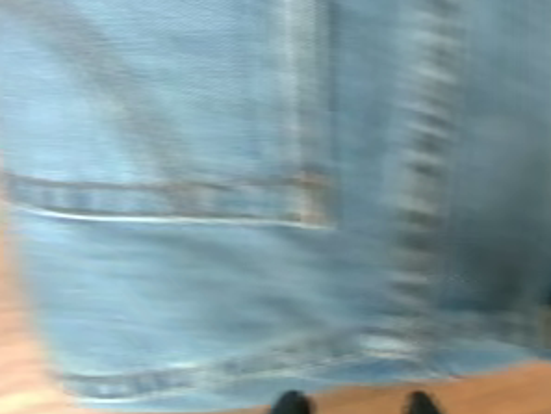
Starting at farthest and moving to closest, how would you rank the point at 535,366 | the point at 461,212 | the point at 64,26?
the point at 535,366 > the point at 461,212 > the point at 64,26

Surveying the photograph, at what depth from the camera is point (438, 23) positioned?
0.206 m

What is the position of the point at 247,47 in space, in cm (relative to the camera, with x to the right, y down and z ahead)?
(-0.9, -5.4, 20.8)

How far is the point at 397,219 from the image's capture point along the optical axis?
0.753 feet

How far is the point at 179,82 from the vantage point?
21.1 cm

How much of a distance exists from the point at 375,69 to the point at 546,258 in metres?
0.107

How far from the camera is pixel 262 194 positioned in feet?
0.738

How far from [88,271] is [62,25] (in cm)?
8.7

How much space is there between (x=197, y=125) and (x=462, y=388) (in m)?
0.159

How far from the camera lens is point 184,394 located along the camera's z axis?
0.829ft

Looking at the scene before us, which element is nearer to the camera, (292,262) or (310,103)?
(310,103)

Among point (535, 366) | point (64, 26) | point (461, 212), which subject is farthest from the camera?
point (535, 366)

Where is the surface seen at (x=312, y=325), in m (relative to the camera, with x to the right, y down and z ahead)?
(0.016, 0.048, 0.244)

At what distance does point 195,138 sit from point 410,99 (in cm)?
7.8

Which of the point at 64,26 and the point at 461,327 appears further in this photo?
the point at 461,327

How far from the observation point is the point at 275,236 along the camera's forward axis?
231 millimetres

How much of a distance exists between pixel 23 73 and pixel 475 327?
0.195 m

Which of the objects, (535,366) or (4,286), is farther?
(535,366)

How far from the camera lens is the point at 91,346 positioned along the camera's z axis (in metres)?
0.244

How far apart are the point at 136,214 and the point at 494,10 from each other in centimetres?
14.7

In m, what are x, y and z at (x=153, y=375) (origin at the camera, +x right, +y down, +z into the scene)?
(-0.048, 0.067, 0.249)

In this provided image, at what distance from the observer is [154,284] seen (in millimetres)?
236

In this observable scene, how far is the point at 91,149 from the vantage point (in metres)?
0.218
